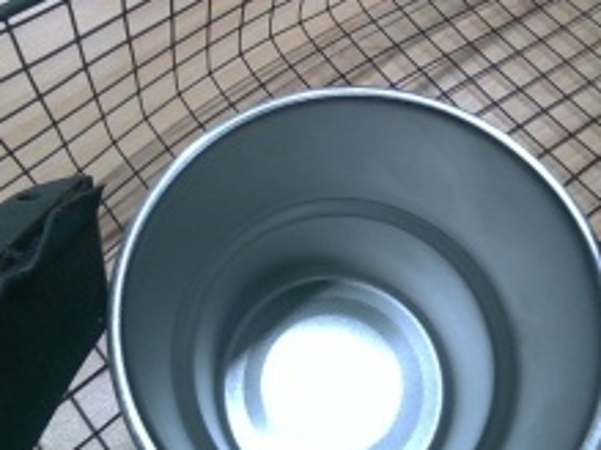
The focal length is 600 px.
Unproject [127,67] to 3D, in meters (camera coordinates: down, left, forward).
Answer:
(-0.055, 0.060, 0.208)

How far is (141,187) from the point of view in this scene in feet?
0.62

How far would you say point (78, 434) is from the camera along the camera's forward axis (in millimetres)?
161

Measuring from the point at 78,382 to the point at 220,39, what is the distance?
12.0cm

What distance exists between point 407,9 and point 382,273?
0.13 meters

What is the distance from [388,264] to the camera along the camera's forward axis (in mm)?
143

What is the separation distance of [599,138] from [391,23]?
0.286ft

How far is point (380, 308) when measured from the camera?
148 mm

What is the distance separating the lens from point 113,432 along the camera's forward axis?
0.531 ft

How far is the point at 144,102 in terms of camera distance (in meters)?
0.20

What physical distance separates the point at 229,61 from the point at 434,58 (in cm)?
7.6

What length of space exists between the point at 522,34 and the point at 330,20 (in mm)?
75

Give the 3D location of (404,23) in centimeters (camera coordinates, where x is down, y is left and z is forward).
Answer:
(-7.7, -4.0, 22.5)

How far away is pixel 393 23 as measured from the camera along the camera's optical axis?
0.22 m

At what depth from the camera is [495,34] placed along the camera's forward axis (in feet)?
0.74

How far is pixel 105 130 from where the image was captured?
197 millimetres

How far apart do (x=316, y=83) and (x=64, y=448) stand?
13.9 centimetres

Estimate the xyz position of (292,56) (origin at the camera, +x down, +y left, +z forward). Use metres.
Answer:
(-0.061, 0.003, 0.214)
